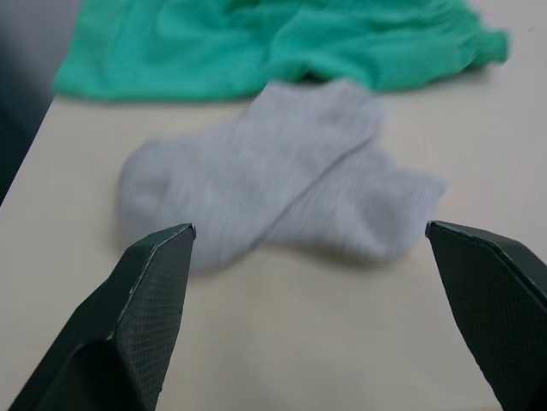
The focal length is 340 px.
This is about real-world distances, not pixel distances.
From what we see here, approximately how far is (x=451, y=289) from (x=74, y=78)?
330mm

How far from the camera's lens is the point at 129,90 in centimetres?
28.5

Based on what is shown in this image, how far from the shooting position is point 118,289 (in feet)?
0.20

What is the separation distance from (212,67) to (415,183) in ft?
0.68

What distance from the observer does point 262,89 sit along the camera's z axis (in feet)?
0.91

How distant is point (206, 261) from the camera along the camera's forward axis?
0.16 metres

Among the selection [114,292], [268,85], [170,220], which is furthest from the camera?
[268,85]

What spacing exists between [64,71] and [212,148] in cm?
19.8

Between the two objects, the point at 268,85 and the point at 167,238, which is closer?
the point at 167,238

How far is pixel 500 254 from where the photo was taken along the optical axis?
0.07 m

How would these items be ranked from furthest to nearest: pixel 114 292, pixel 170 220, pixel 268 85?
pixel 268 85
pixel 170 220
pixel 114 292

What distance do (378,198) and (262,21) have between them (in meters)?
0.25

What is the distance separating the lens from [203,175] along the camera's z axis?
179 mm

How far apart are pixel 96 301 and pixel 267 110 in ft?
0.62

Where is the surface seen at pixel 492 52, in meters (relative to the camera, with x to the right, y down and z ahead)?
(0.173, -0.121, 0.264)

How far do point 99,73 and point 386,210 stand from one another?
0.28 meters

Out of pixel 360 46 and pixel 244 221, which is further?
pixel 360 46

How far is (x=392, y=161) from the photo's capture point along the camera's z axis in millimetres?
198

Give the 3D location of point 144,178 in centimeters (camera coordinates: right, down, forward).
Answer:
(-6.8, -1.4, 17.8)

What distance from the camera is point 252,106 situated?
23.8 centimetres

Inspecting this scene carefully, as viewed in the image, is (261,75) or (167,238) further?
(261,75)

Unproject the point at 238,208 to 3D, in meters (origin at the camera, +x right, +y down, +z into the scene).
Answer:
(-0.018, 0.001, 0.172)

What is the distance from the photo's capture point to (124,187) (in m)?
0.18
